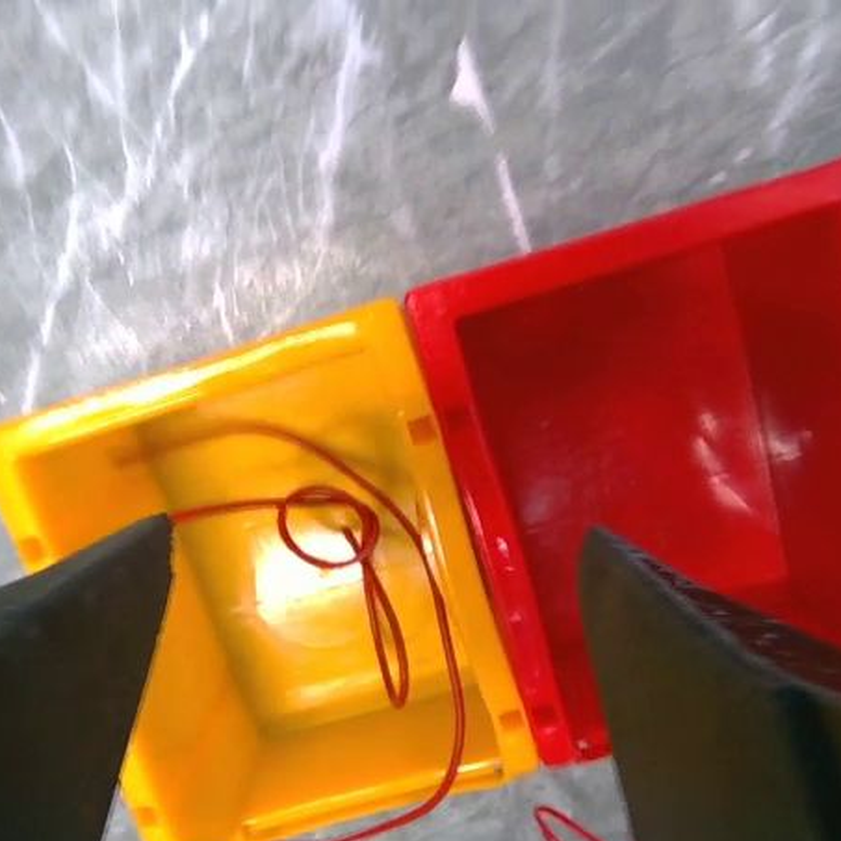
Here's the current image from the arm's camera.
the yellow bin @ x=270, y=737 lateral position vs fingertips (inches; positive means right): -1.9
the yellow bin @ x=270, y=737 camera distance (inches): 11.5
